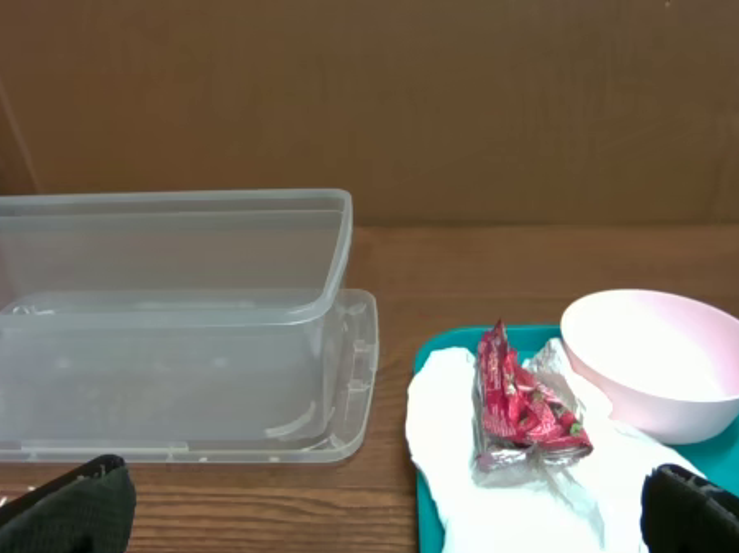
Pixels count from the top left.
From the camera's view, which way, right or left, would the red snack wrapper need to slide to meet the gripper?
Options: left | right
left
If a grasp were aimed at the exact centre of this view, on which side of the red snack wrapper would the gripper close, left or right?
Options: left | right
left
Looking at this photo directly, which side of the picture is the white napkin near (529, 540) on, left or right?
Options: right | left
right
